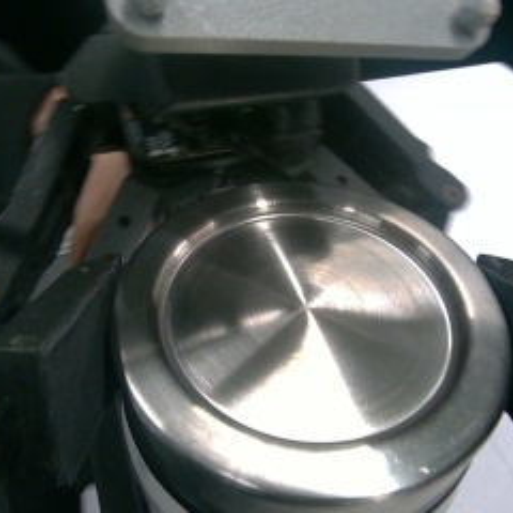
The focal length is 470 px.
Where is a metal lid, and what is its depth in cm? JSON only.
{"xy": [315, 340], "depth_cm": 7.4}
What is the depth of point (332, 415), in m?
0.066
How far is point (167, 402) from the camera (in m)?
0.066
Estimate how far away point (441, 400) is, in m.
0.068
